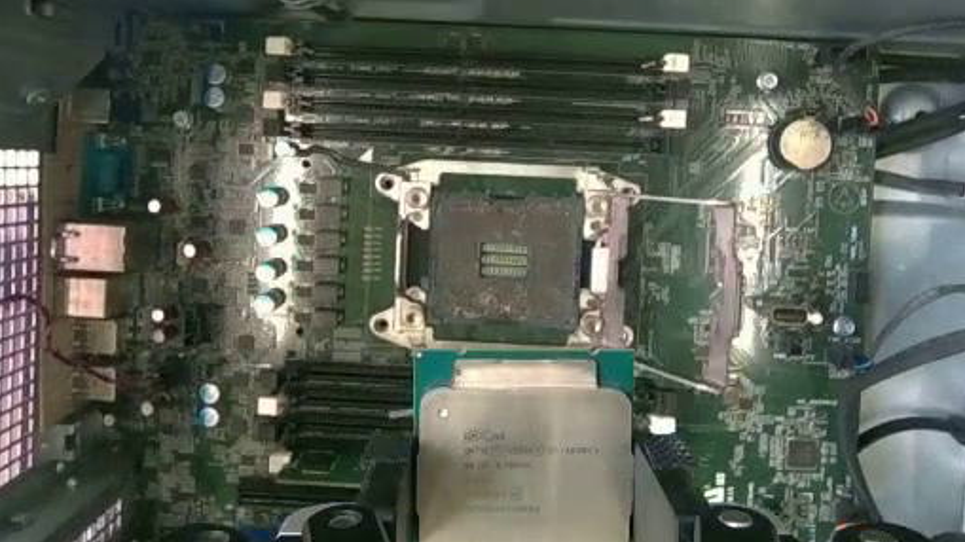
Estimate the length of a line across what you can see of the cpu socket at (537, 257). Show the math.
Actual span ≈ 8.5 cm
Opposite edges: (398, 252), (619, 261)
Span in the image = √((619 − 398)² + (261 − 252)²) = 221 px
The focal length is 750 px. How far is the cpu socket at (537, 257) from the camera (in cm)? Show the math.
Distance = focal length × actual span / span in the image = 750 × 8.5 / 221 = 28.8 cm
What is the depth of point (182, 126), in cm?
29.7
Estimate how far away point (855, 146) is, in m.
0.295
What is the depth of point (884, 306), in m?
0.310
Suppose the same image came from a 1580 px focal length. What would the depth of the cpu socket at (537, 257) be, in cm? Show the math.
Distance = focal length × actual span / span in the image = 1580 × 8.5 / 221 = 60.8 cm
